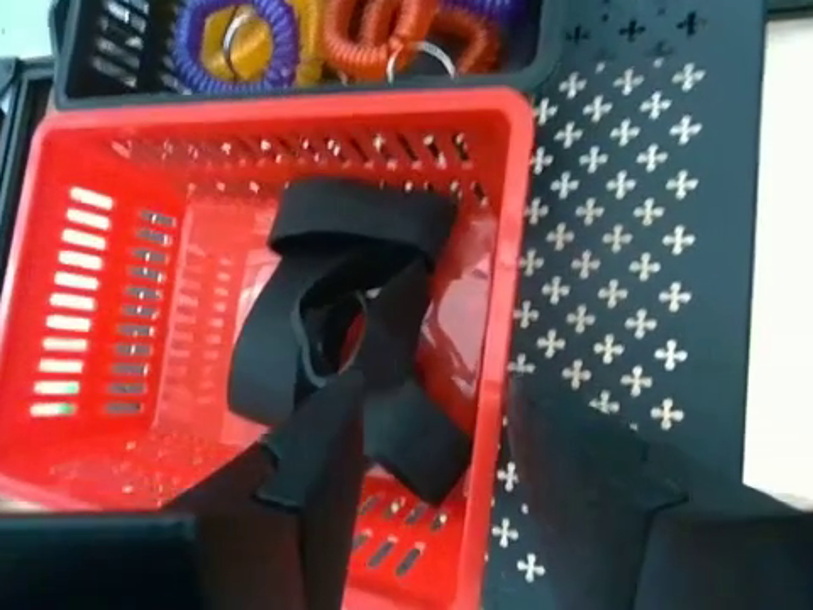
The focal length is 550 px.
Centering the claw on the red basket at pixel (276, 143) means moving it 1.6 inches to the left and 1.7 inches up.
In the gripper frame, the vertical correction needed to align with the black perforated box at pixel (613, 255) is 0.5 inches up.
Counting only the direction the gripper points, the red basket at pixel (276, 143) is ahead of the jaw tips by 2.4 inches.
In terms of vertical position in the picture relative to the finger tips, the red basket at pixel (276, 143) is further up.
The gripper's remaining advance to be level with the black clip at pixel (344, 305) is 2.4 inches.
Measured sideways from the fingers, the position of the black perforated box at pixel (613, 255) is 2.1 inches to the right.
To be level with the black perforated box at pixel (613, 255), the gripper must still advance 2.3 inches.
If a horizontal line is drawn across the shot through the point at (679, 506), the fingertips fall above it.
